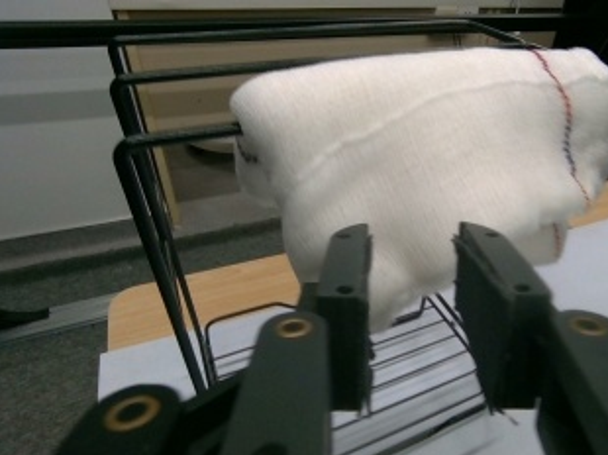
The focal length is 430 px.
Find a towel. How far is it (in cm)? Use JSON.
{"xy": [405, 142], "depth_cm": 13.2}
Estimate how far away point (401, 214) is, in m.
0.130
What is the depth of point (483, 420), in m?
0.341
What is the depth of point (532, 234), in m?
0.148
